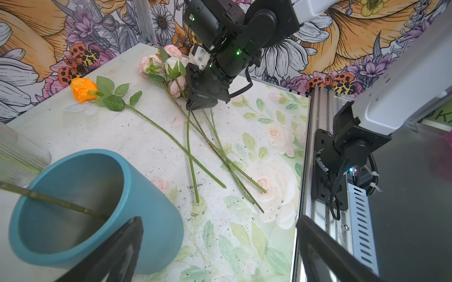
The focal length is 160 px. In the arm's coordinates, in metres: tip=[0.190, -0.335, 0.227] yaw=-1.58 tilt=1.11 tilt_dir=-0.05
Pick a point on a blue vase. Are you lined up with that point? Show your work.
Blue vase: at (55, 235)
Where the gripper would land, going straight down: (211, 249)
Gap right in the picture ≈ -0.116 m
Gap up in the picture ≈ -0.001 m
Picture right, in the arm's axes = (cos(yaw), sin(yaw)) = (cos(-1.58), sin(-1.58)) = (-0.009, -1.000)
Picture up, in the arm's axes = (-sin(yaw), cos(yaw)) = (1.000, -0.009)
Move = gap right × picture right + gap up × picture up = -0.116 × (-0.009, -1.000) + (-0.001) × (1.000, -0.009) = (0.000, 0.116) m
New position = tip + move = (0.190, -0.335) + (0.000, 0.116) = (0.190, -0.219) m
Distance to move = √(0.000² + 0.116²) = 0.116 m
Lined up (within 0.02 m)? 0.116 ≥ 0.02, so no
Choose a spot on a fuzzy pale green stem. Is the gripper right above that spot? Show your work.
Fuzzy pale green stem: at (129, 107)
Where the gripper would land, going straight down: (211, 249)
Gap right in the picture ≈ -0.237 m
Gap up in the picture ≈ 0.311 m
Picture right, in the arm's axes = (cos(yaw), sin(yaw)) = (cos(-1.58), sin(-1.58)) = (-0.009, -1.000)
Picture up, in the arm's axes = (-sin(yaw), cos(yaw)) = (1.000, -0.009)
Move = gap right × picture right + gap up × picture up = -0.237 × (-0.009, -1.000) + 0.311 × (1.000, -0.009) = (0.313, 0.234) m
New position = tip + move = (0.190, -0.335) + (0.313, 0.234) = (0.503, -0.101) m
Distance to move = √(0.313² + 0.234²) = 0.391 m
Lined up (within 0.02 m)? 0.391 ≥ 0.02, so no
